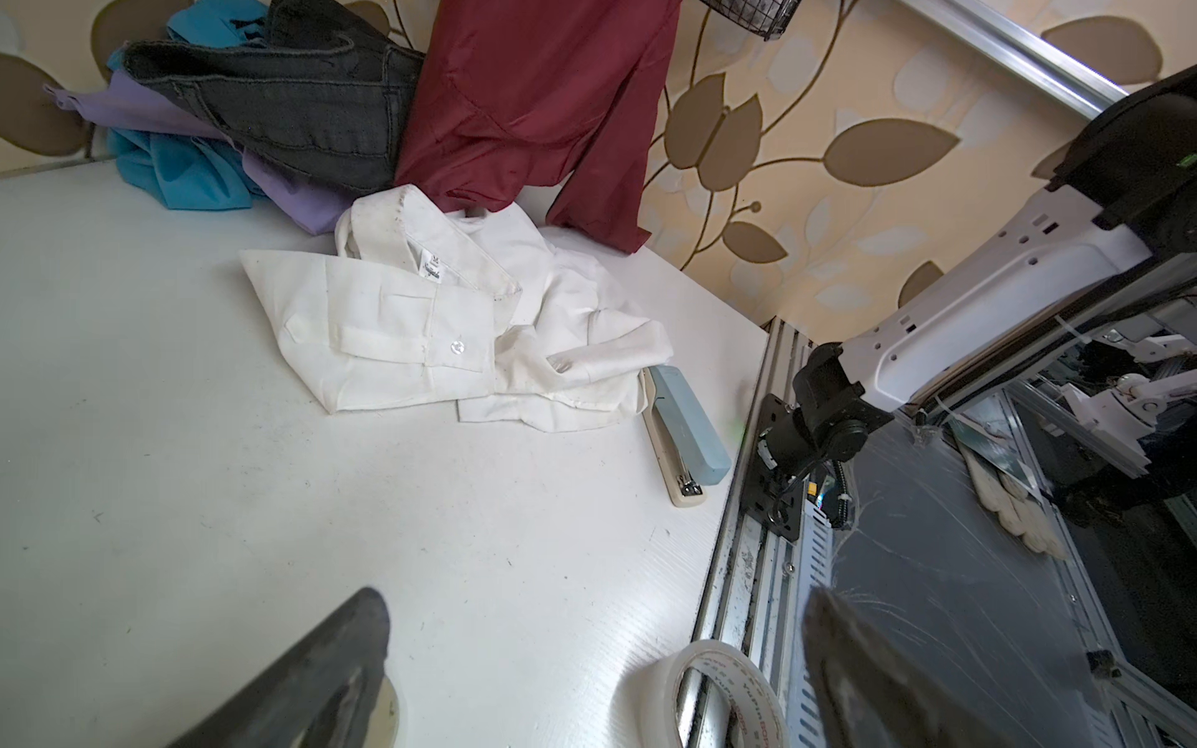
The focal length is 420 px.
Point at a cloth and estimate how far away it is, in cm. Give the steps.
Location: (530, 110)
Edges: (416, 94), (654, 126)
Size in pixels = sqrt((654 - 416)**2 + (126 - 94)**2) = 240 px
Actual size ~ 26.2 cm
Distance from the camera = focal length * actual size / size in pixels = 420 * 26.2 / 240 = 45.9 cm
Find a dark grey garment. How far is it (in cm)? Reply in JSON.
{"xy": [309, 97], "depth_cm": 36.7}
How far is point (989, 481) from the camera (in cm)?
66.0
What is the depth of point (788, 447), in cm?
46.9
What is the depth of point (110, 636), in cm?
23.0
